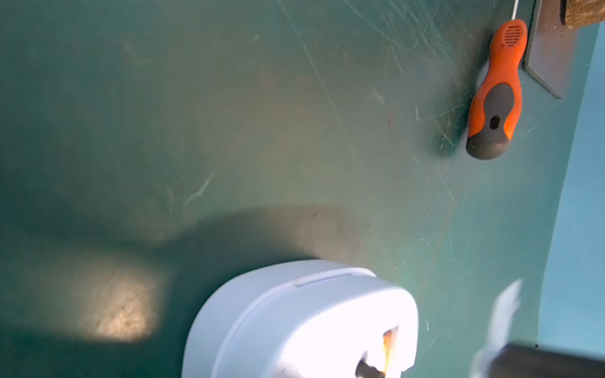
Depth estimate for the screwdriver at (x=494, y=92), please. Answer in a sentence.
Answer: The screwdriver at (x=494, y=92) sits 0.225 m from the camera.
Give the 3D distance separating the spot at (x=120, y=156) and the screwdriver at (x=494, y=92). Answer in a sentence.
Answer: From the spot at (x=120, y=156) to the screwdriver at (x=494, y=92) it is 0.222 m.
How big is the depth gap between the spot at (x=456, y=50) and the spot at (x=120, y=156)? Answer in a sentence.
Answer: Relative to the spot at (x=120, y=156), the spot at (x=456, y=50) is further back by 0.130 m.
how far behind the spot at (x=293, y=8), depth-wise, is the spot at (x=429, y=208)? Answer in a sentence.
Answer: Measured from the camera, the spot at (x=429, y=208) sits behind the spot at (x=293, y=8) by 0.095 m.
depth from camera for the spot at (x=348, y=73)
Answer in a sentence.
Answer: Measured from the camera, the spot at (x=348, y=73) is 0.142 m away.
From the camera, how far is the spot at (x=3, y=313)? Answer in a sentence.
Answer: From where the picture was taken, the spot at (x=3, y=313) is about 0.062 m away.
How far would I have to move to get from the spot at (x=229, y=308) to the spot at (x=456, y=50) in a straight line? Answer in a sentence.
Answer: The segment joining the spot at (x=229, y=308) and the spot at (x=456, y=50) has a length of 0.191 m.
What's the distance to the spot at (x=229, y=308) from the camera position? Answer in a sentence.
Answer: Measured from the camera, the spot at (x=229, y=308) is 0.091 m away.
